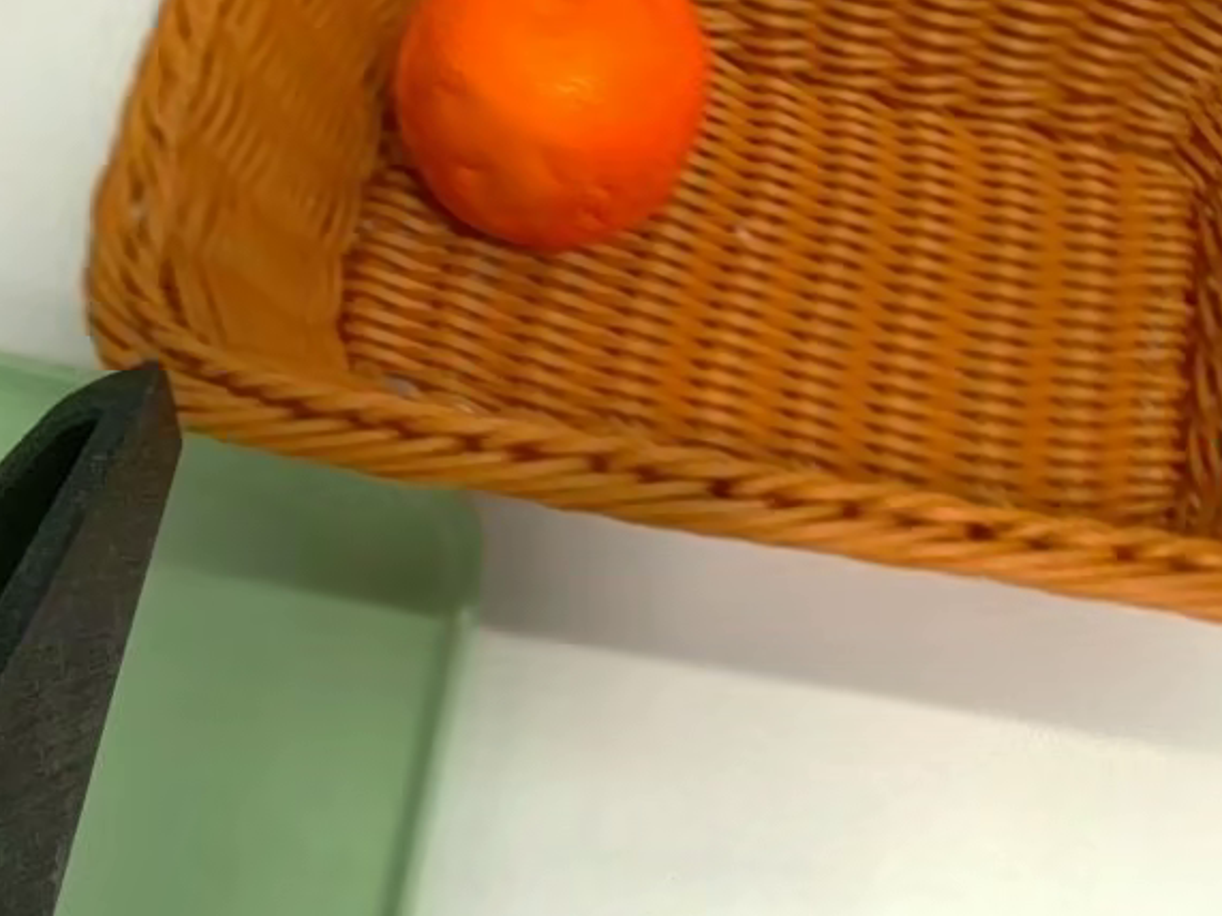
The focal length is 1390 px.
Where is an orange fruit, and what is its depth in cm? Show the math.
Position in the image: (555, 52)
Opposite edges: (406, 29), (695, 137)
Apparent size = sqrt((695 - 406)**2 + (137 - 29)**2) = 309 px
True size ~ 6.9 cm
Depth = focal length * true size / apparent size = 1390 * 6.9 / 309 = 31.0 cm
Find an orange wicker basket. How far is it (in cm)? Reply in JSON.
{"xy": [1107, 153], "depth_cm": 38.7}
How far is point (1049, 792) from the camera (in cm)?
34.6
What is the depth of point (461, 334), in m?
0.354
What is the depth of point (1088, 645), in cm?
36.1
